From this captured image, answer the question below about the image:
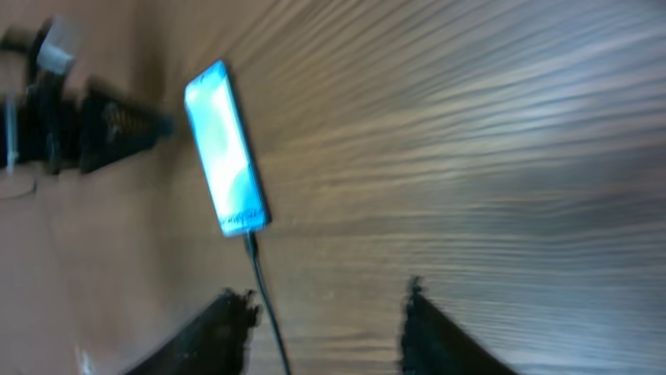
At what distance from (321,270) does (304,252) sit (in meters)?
0.022

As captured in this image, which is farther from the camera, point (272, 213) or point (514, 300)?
point (272, 213)

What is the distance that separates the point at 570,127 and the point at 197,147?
1.089 feet

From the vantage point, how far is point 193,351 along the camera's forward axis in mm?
60

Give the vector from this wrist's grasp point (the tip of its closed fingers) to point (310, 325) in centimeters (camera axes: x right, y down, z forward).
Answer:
(-1.8, 9.3, 21.5)

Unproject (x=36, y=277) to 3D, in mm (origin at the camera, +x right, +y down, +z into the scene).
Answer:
(-639, 200, 729)

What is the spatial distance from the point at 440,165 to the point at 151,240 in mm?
425

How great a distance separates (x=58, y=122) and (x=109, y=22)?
227 mm

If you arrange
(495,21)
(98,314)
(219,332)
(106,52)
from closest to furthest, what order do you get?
1. (219,332)
2. (495,21)
3. (106,52)
4. (98,314)

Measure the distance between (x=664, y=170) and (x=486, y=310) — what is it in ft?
0.386

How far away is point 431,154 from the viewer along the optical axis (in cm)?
21.6

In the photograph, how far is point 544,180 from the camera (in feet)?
0.595

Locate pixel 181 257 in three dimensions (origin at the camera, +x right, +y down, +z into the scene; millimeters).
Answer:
(-190, 92, 432)

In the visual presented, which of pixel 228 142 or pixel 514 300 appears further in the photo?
pixel 228 142

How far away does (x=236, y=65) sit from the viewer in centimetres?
30.7

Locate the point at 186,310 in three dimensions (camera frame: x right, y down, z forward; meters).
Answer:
(-0.192, 0.167, 0.450)

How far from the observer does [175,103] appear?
377 millimetres

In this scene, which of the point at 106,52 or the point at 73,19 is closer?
the point at 106,52

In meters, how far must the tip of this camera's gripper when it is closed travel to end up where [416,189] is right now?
0.147

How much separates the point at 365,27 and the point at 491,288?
187 mm

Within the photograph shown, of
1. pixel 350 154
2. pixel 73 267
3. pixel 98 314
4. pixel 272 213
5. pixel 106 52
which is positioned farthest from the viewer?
pixel 73 267

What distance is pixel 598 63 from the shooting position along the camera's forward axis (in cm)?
16.0

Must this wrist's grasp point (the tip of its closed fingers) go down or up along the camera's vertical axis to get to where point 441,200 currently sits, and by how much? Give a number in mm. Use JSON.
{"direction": "up", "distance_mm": 25}

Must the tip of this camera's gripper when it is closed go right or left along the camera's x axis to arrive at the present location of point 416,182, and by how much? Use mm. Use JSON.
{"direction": "right", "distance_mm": 58}

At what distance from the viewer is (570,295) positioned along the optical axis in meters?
0.184

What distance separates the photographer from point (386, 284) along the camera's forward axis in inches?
10.00

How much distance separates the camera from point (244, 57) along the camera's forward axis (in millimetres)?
300
